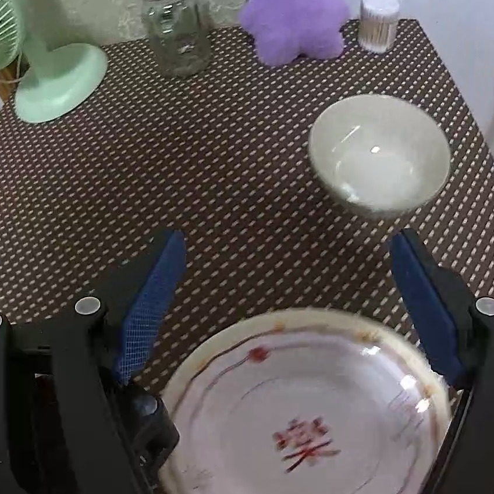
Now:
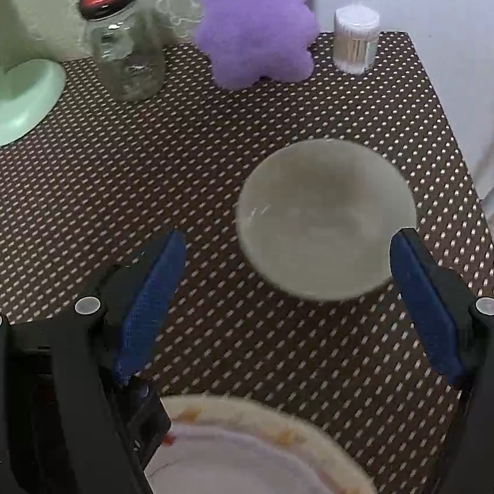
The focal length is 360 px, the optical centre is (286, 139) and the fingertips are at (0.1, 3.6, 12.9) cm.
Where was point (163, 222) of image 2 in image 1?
[209, 188]
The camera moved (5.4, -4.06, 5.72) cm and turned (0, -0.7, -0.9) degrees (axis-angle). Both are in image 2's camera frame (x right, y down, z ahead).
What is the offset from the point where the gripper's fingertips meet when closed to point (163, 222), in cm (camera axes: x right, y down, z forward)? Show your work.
In image 1: (209, 188)
Lens distortion: too large to triangulate
Depth ≈ 31.1 cm
Right of the camera ≈ -11.2 cm
Down from the camera ≈ 7.6 cm
Offset = (right, down, depth) - fingertips = (-11.2, 7.6, 31.1) - (0.1, 3.6, 12.9) = (-11.3, 4.0, 18.2) cm
Between the fingers? no
